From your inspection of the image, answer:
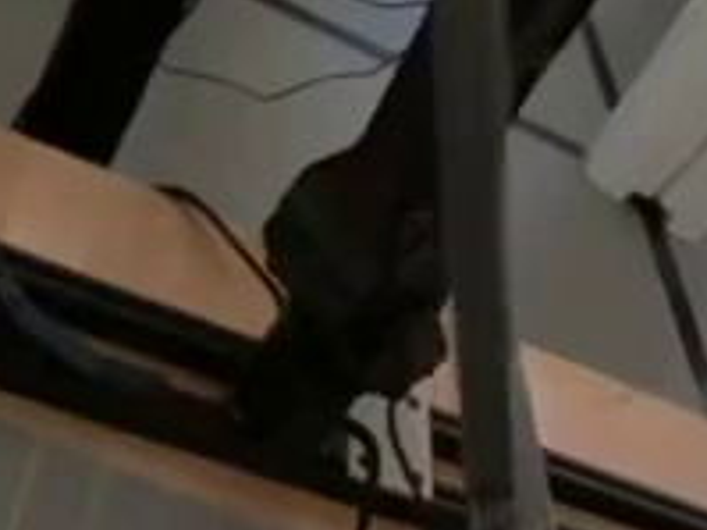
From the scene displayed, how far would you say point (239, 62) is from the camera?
94.78 inches

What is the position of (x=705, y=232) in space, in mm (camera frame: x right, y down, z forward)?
(871, -75, 2846)

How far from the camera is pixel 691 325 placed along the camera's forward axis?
8.240 ft

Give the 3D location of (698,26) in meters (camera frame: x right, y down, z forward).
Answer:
(0.760, -0.518, 2.573)

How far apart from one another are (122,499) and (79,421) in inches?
1.80

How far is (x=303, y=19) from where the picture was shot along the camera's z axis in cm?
268.4

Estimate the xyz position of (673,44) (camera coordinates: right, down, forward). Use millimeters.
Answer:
(721, -490, 2629)

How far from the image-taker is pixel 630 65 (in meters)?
3.341

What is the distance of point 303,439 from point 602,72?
283.6cm

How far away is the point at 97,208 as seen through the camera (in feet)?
2.116

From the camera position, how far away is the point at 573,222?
2581mm

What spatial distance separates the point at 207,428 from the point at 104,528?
0.245 feet

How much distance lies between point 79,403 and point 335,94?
6.592ft

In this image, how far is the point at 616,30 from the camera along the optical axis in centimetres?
346.5

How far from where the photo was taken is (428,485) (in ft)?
1.957

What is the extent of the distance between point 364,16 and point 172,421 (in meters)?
2.384

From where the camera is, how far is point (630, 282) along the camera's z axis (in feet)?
8.269
